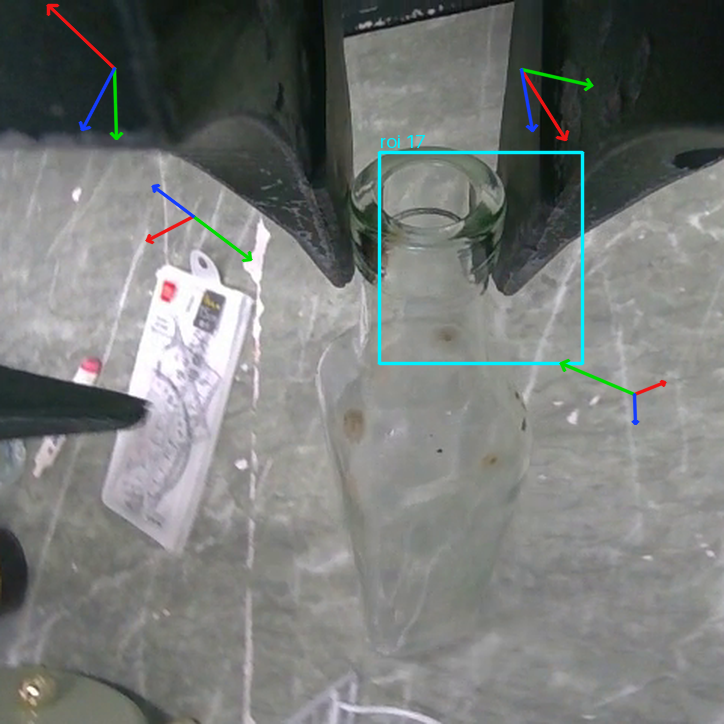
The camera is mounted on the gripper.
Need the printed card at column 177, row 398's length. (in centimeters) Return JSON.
{"result_cm": 19}

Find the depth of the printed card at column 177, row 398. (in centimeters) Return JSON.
{"result_cm": 43}

